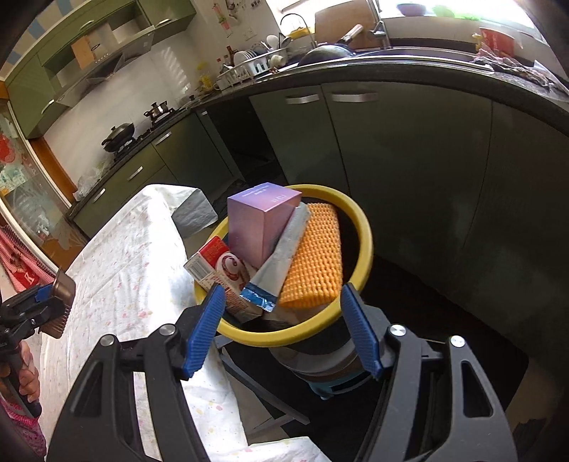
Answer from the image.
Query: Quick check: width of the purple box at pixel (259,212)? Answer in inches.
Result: 2.8 inches
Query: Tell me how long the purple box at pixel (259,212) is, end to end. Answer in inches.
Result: 4.0 inches
